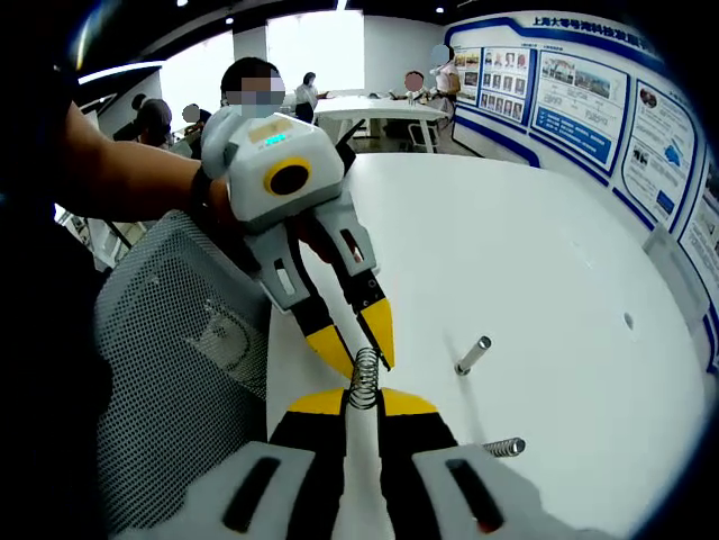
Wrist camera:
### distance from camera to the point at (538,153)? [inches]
About 74.1in.

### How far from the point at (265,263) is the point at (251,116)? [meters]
It's about 0.099m.

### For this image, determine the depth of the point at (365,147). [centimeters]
Approximately 306.5cm.

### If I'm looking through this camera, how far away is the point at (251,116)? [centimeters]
Maybe 11.1cm.

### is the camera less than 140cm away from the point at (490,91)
No

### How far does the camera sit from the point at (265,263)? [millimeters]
Around 149mm.

